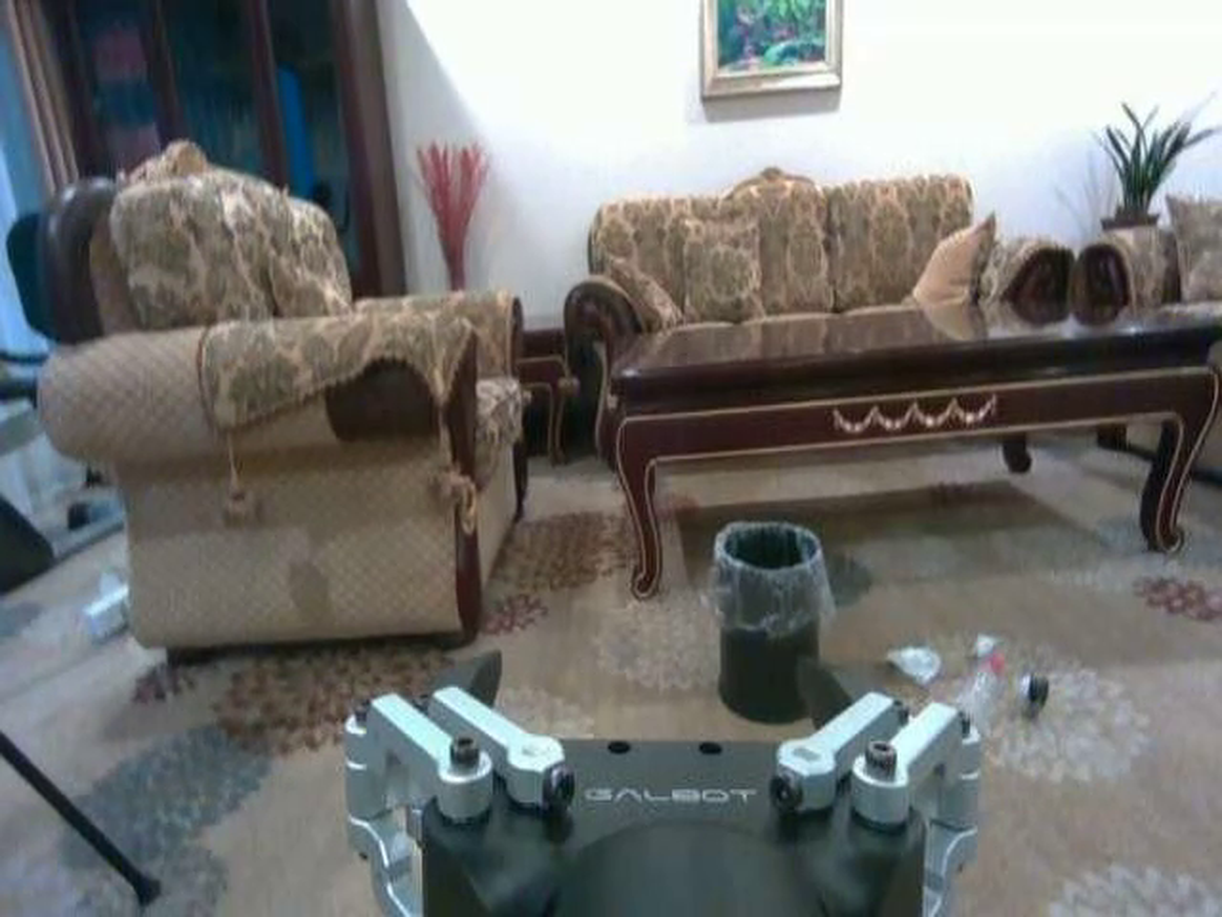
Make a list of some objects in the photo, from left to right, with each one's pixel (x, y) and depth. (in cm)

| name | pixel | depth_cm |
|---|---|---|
| patterned cushion | [209, 247] | 154.9 |
| floral sofa | [291, 457] | 152.4 |
| red dried branch decoration | [453, 178] | 340.3 |
| patterned cushion | [501, 400] | 189.2 |
| wooden side table | [543, 369] | 285.7 |
| patterned cushion | [648, 234] | 324.4 |
| patterned cushion | [655, 310] | 281.9 |
| patterned cushion | [722, 281] | 310.3 |
| black trash can | [772, 593] | 120.4 |
| floral sofa | [778, 245] | 325.0 |
| patterned cushion | [789, 213] | 326.1 |
| dark wooden coffee table | [846, 381] | 166.9 |
| patterned cushion | [884, 235] | 321.5 |
| clear plastic bottle | [984, 692] | 128.5 |
| floral sofa | [1129, 274] | 237.5 |
| green potted plant | [1142, 157] | 324.9 |

